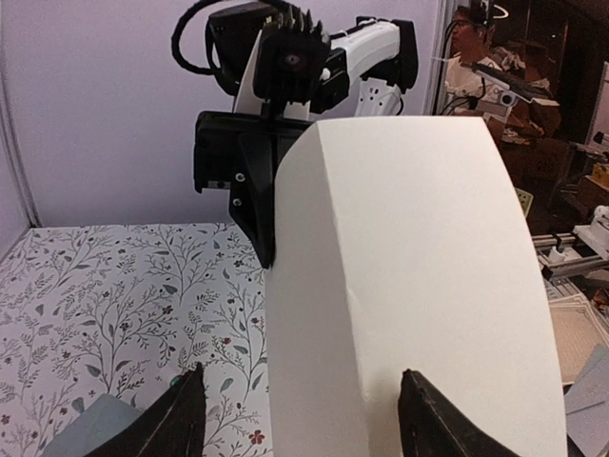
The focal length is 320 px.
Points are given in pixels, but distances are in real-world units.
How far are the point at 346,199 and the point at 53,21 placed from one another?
0.78 meters

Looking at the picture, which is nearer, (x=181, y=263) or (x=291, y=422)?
(x=291, y=422)

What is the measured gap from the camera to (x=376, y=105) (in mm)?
493

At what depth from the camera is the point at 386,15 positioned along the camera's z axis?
1.891 feet

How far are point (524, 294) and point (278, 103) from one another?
17.4 centimetres

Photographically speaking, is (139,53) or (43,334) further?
(139,53)

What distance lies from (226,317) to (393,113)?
1.388 ft

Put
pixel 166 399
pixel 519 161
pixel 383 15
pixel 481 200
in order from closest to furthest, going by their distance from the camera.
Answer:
pixel 166 399, pixel 481 200, pixel 383 15, pixel 519 161

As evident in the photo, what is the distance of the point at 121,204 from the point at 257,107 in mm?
649

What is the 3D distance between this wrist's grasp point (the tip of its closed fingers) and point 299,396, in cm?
4.9

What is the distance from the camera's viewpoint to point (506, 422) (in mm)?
86

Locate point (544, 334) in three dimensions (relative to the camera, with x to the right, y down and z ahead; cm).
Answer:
(9.6, 4.4, 9.8)

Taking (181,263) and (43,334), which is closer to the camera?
(43,334)

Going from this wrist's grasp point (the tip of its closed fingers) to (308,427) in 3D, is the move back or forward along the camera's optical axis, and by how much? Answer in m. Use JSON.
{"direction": "forward", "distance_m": 0.029}

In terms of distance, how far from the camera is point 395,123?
134 mm

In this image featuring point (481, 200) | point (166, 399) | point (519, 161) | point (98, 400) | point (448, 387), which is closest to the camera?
point (166, 399)

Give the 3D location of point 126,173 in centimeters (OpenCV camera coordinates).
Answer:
(-40.8, -11.8, 67.6)

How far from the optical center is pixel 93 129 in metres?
0.61

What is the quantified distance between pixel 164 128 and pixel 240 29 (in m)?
0.50

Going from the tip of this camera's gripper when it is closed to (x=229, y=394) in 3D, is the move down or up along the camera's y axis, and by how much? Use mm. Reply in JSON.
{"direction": "down", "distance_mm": 160}

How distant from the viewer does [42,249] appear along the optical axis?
56.4 cm

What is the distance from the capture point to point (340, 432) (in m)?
0.10

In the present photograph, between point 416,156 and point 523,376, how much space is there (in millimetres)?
99

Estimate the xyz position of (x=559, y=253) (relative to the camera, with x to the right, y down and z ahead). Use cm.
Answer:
(63.5, 7.2, 62.5)

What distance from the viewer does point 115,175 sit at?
673 millimetres

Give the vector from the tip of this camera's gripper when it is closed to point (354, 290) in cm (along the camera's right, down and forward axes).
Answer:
(1.7, -2.9, 1.3)

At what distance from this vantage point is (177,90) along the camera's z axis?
60.3 centimetres
